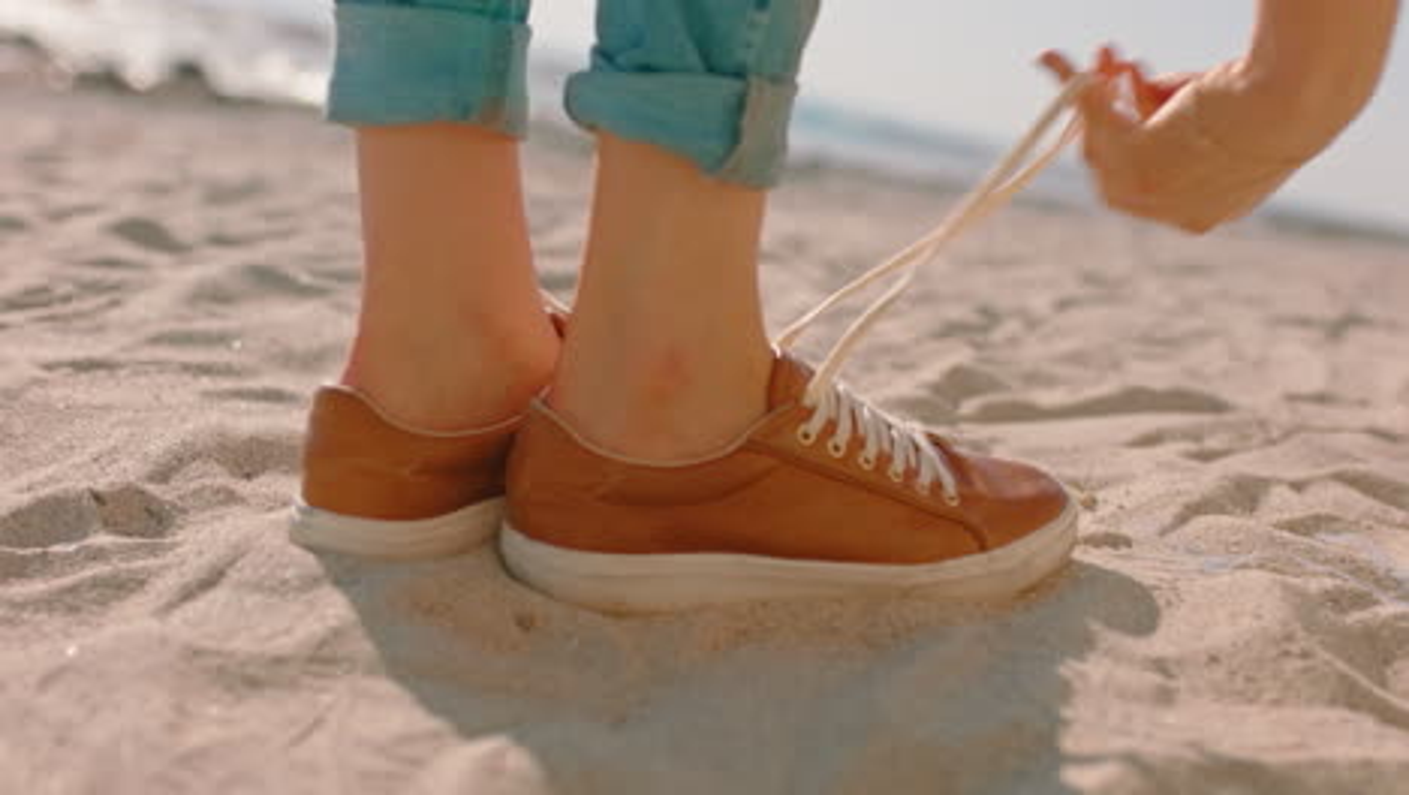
(1) The tan leather sneaker at <796, 480> — how wide is it in reality, in centimetres? Just the number.
Solution: 12.0
(2) How long is the white rubber sole at <772, 573> in reality, in centimetres? Just the number.
Solution: 26.0
(3) What's the distance from my viewpoint to the white rubber sole at <772, 573>, in centimetres? Just the number.
Solution: 91.7
(4) What's the depth of the tan leather sneaker at <796, 480> in this frame, in centimetres? Just the number.
Solution: 91.6
(5) What is the direct line distance between the white rubber sole at <772, 573> and the rolled-up jeans cuff at <693, 118>, in centimetres? Just the number.
Solution: 22.3
